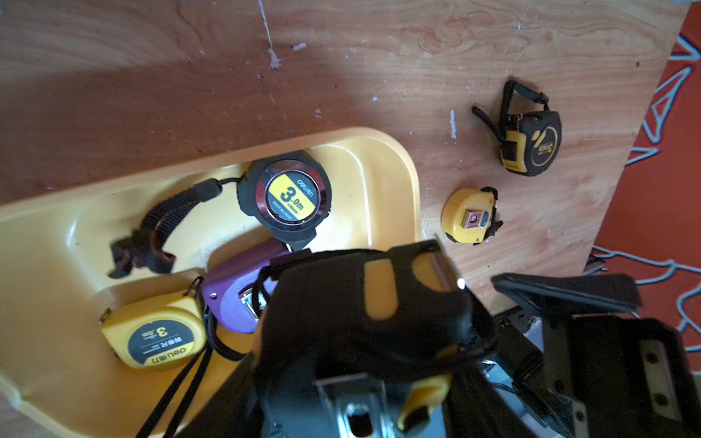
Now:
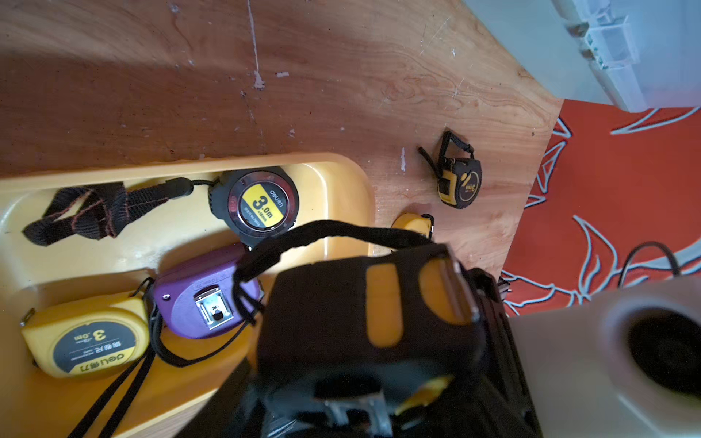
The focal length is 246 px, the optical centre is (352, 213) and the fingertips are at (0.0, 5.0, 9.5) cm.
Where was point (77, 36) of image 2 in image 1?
[95, 47]
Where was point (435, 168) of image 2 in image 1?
[496, 130]
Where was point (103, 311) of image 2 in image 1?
[162, 311]
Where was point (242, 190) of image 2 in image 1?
[267, 183]
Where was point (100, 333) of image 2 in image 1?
[163, 330]
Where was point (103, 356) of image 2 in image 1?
[168, 350]
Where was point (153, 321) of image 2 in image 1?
[206, 317]
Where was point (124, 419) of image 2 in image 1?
[191, 407]
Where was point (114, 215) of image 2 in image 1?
[159, 224]
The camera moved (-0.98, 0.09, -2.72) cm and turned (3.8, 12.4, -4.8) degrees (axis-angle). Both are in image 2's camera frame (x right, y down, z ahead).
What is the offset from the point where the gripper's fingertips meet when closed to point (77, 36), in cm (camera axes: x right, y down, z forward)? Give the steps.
Match in image 1: (95, 47)
Lens distortion: small
Corrected for the turn = (95, 47) rotated by (-3.8, -12.4, 4.8) degrees = (-10, -4)
Parallax in x = -10 - 77 = -87 px
Pixels from centre = -10 - 352 = -362 px
Depth = (focal length * move right - pixels from centre * move ahead) / parallax = (246 * (-0.98) - (-362) * (-2.72)) / (-87) = (-241.08 - 984.64) / (-87) = -1225.72 / (-87) = 14.1 cm
Right of the camera ≈ -15.8 cm
Down from the camera ≈ -9.6 cm
From the fingertips = (right, down, depth) - fingertips = (-15.8, -9.6, 14.1) - (0.0, 5.0, 9.5) = (-15.8, -14.6, 4.6) cm
Between the fingers? no
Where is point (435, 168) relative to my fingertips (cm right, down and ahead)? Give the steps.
Match in image 1: (496, 130)
Lens distortion: small
Corrected for the turn = (496, 130) rotated by (-3.8, -12.4, 4.8) degrees = (435, 164)
Parallax in y = 164 - 168 = -4 px, too small to triangulate
Depth by eye ≈ 31.8 cm
Right of the camera ≈ 10.8 cm
Down from the camera ≈ -5.5 cm
From the fingertips = (right, down, depth) - fingertips = (10.8, -5.5, 31.8) - (0.0, 5.0, 9.5) = (10.8, -10.5, 22.3) cm
Between the fingers? no
